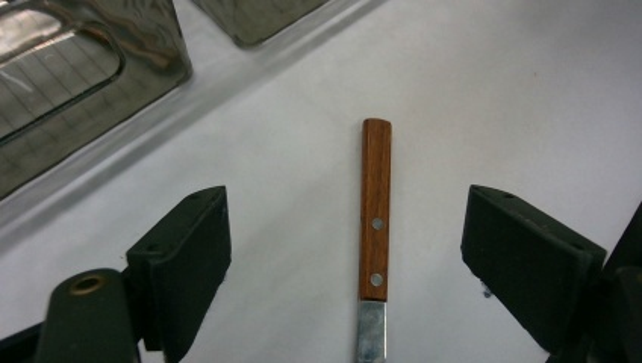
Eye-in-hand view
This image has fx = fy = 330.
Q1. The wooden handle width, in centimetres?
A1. Roughly 1.4 centimetres.

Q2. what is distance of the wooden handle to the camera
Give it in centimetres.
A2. Roughly 18.4 centimetres from the viewpoint.

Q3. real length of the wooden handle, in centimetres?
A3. around 9.5 centimetres

